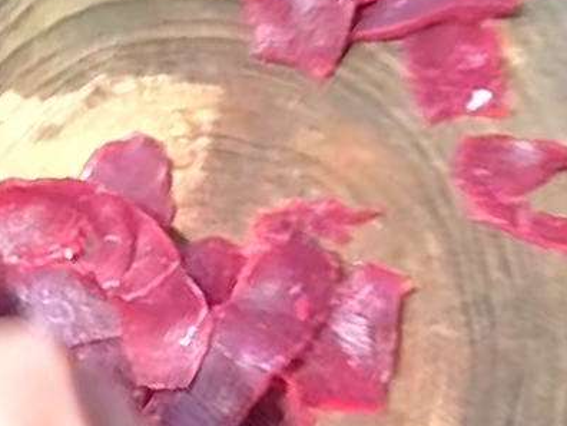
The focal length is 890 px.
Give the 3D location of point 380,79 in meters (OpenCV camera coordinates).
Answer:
(0.033, -0.046, 0.318)

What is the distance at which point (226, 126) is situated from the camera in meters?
0.307

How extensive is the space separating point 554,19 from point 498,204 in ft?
0.244

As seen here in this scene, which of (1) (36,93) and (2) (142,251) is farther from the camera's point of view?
(1) (36,93)

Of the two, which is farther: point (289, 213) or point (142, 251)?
point (289, 213)

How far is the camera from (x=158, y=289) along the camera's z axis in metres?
0.270

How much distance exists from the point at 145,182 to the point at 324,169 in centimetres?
6.1

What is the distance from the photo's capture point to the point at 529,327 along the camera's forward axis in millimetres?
303

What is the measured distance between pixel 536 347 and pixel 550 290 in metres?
0.020

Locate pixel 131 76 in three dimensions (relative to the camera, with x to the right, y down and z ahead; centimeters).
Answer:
(-5.3, -4.7, 30.6)

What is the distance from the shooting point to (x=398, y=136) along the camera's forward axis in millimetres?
314

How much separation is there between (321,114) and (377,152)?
2.3 cm

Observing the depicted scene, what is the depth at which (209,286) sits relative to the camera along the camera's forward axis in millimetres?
283

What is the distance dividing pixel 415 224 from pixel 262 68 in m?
0.075

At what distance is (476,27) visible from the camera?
32.3 cm

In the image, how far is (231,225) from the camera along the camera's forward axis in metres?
0.297

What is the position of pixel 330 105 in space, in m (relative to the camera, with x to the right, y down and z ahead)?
(0.016, -0.037, 0.313)

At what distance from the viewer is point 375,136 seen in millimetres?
313

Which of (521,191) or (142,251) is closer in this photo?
(142,251)

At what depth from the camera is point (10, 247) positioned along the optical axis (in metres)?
0.281
